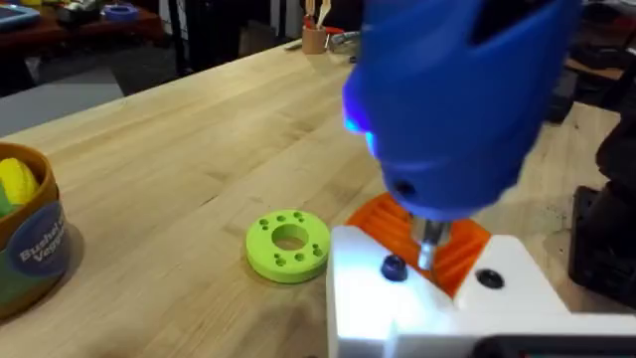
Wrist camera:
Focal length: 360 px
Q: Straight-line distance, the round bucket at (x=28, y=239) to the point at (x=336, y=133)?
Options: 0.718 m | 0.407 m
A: 0.407 m
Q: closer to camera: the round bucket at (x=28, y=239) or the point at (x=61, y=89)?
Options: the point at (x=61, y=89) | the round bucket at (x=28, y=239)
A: the round bucket at (x=28, y=239)
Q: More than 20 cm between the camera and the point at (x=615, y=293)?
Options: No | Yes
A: Yes
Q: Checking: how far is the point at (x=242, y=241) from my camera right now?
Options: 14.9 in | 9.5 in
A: 14.9 in
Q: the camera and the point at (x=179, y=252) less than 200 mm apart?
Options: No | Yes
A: No
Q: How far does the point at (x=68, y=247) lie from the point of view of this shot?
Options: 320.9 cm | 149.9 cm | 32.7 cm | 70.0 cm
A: 32.7 cm
